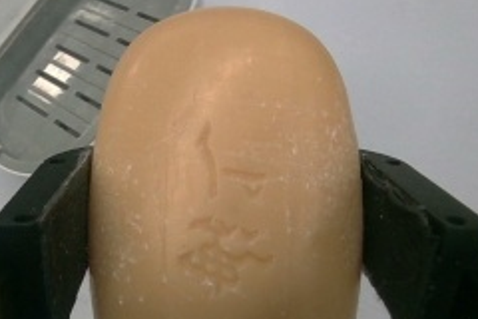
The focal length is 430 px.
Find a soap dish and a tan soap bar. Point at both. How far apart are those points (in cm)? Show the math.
Soap dish: at (38, 42), depth ≈ 21.9 cm
Tan soap bar: at (226, 218), depth ≈ 8.2 cm
Difference in the image plane ≈ 11.7 cm
Depth difference = 21.9 - 8.2 = 13.7 cm
Total distance = √(difference in the image plane² + depth difference²) = √(11.7² + 13.7²) = 18.0 cm
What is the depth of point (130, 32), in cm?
20.6
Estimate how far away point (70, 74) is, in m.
0.210
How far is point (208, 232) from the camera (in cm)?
8.2
